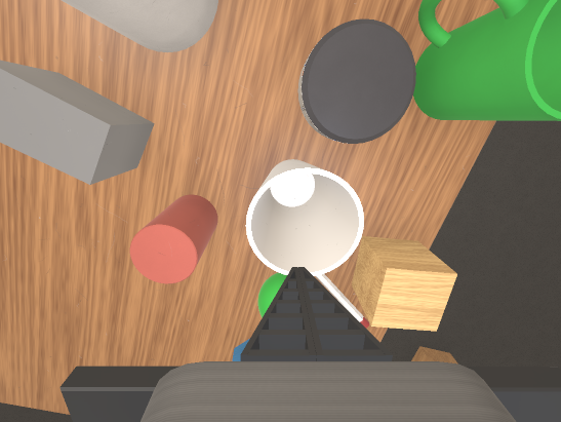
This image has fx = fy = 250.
Prompt: Tell me how far into the scene the block located at <53, 119> sits, measured from the camera. (Unit: millimetres)
Response: 157

Prompt: In the actual world, the point at <121, 81> is how far from the point at <471, 254>, in millimetres?
Response: 1642

Prompt: Depth of the mug located at <503, 49> from the viewer, in millimetres?
Response: 132

Prompt: In this image, is the cylinder located at <174, 240> over 80 millimetres away from the camera?
Response: Yep.

